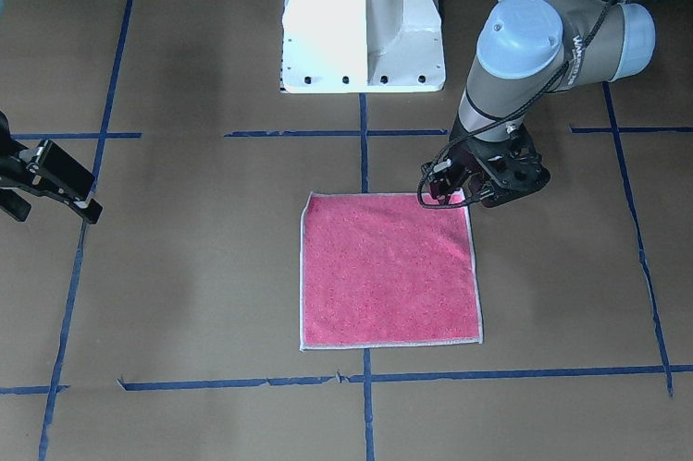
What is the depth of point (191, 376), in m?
0.829
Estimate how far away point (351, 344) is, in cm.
84.9
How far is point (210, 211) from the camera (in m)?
0.924
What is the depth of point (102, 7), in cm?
107.6
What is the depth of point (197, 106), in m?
1.007
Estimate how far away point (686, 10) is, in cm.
113.6
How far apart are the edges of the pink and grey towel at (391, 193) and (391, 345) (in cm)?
23.7
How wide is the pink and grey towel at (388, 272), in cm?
24.9
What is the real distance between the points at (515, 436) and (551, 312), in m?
0.184
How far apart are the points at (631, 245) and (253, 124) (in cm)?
60.3
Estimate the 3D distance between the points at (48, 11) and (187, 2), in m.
0.229
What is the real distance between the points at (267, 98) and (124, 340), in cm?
44.1
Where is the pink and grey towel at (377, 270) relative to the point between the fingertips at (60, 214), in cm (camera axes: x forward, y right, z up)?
22.8, 31.7, -4.6
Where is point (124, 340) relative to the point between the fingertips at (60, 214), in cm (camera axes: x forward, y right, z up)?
17.7, -1.3, -14.2
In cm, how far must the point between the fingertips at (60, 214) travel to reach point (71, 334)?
23.8
